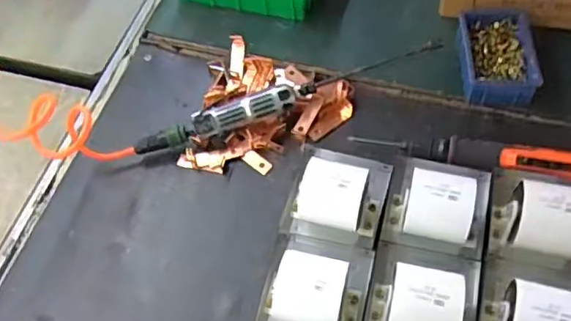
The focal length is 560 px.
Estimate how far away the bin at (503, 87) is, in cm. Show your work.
Edge pixels: (499, 9), (499, 106)
True span ≈ 13.7 cm
Apparent span = 106 − 9 = 97 px
Distance = focal length × true span ÷ apparent span = 560 × 13.7 ÷ 97 = 79.1 cm
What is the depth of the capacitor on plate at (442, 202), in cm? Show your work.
Edge pixels: (390, 197), (485, 216)
True span ≈ 11.8 cm
Apparent span = √((485 − 390)² + (216 − 197)²) = 97 px
Distance = focal length × true span ÷ apparent span = 560 × 11.8 ÷ 97 = 68.1 cm
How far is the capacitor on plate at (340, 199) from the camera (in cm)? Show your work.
Edge pixels: (297, 187), (383, 206)
True span ≈ 10.9 cm
Apparent span = √((383 − 297)² + (206 − 187)²) = 88 px
Distance = focal length × true span ÷ apparent span = 560 × 10.9 ÷ 88 = 69.4 cm
